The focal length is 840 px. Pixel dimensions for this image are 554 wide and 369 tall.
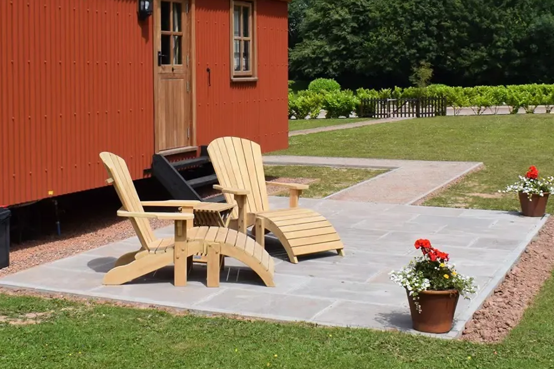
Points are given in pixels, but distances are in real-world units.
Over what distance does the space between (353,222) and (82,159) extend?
3216mm

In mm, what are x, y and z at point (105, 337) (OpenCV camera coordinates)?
(-1108, 978, 5455)

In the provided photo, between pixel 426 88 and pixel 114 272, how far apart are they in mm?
28161

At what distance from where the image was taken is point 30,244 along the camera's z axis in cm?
882

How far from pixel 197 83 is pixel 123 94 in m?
1.68

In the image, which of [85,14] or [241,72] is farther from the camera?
[241,72]

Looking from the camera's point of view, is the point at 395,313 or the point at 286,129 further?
the point at 286,129

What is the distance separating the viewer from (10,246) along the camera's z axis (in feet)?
28.6

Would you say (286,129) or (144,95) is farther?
(286,129)

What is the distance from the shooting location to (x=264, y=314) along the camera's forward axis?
19.8 ft

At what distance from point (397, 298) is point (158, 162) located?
4421 mm

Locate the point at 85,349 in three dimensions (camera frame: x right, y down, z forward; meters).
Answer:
(-1.18, 1.01, 5.21)

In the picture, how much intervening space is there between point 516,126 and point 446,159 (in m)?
8.05

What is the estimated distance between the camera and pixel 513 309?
6302mm

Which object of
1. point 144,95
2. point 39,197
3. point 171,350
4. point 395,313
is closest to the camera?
point 171,350

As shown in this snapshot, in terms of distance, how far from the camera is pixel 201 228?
285 inches

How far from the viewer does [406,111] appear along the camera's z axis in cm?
3294

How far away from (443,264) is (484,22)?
4446cm

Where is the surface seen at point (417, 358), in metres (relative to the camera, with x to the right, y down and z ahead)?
(0.82, 1.02, 5.11)

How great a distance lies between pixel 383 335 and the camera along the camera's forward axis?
18.2 ft

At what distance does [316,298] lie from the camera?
21.4 ft

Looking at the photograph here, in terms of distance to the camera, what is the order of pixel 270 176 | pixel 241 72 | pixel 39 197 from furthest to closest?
pixel 270 176 → pixel 241 72 → pixel 39 197

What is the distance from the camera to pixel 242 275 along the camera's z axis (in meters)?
7.33
